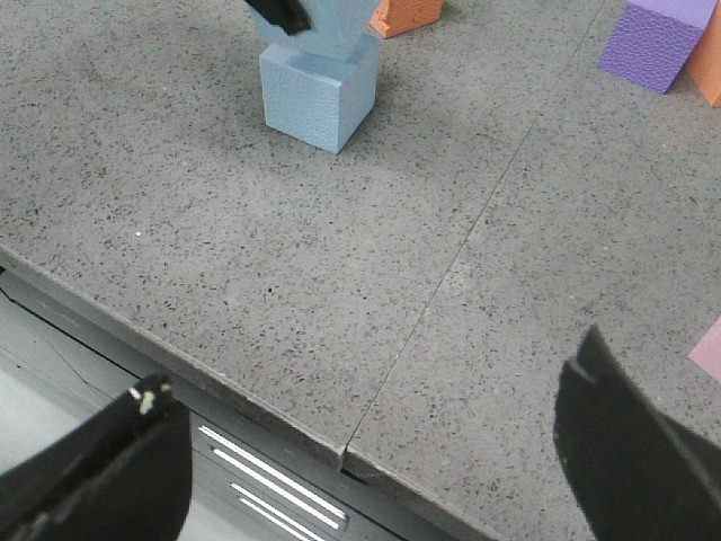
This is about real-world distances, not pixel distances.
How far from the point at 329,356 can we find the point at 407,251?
3.44 inches

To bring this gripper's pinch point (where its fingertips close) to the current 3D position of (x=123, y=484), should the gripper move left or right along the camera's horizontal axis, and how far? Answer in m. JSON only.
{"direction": "left", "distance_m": 0.041}

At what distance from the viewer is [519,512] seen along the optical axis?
0.270m

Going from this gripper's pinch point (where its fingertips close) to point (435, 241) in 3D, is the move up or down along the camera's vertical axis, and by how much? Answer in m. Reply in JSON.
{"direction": "up", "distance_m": 0.042}

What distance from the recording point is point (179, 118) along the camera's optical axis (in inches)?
15.98

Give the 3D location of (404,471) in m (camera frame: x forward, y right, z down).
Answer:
(0.277, 0.024, 0.106)

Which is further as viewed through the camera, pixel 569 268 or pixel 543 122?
pixel 543 122

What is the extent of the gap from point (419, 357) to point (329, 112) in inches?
6.72

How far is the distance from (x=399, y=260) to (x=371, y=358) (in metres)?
0.069

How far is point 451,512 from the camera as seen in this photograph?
269 millimetres

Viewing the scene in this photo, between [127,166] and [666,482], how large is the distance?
371 mm

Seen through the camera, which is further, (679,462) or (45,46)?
(45,46)

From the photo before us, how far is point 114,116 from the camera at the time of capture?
40.2cm

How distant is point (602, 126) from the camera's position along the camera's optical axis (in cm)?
43.1

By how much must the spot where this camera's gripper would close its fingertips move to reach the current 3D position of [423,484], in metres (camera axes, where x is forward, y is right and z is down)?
(0.158, 0.029, 0.079)

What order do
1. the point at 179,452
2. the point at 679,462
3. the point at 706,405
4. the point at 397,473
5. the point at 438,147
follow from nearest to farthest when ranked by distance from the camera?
the point at 679,462
the point at 179,452
the point at 397,473
the point at 706,405
the point at 438,147

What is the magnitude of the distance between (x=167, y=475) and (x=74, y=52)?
1.413ft

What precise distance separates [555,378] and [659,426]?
23.8 cm

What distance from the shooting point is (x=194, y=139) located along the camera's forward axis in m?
0.395

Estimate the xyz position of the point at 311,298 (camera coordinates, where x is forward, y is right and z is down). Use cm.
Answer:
(32.9, -2.7, 2.4)

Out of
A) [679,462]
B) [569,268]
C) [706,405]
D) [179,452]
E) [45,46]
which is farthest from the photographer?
[45,46]

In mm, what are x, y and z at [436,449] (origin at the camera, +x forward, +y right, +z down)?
(284, 41, 98)

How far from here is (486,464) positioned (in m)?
0.282

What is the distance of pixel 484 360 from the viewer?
314 millimetres

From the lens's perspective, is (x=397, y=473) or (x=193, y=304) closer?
(x=397, y=473)

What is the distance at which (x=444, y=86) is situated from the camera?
446mm

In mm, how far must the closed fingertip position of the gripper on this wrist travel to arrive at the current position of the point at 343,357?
194
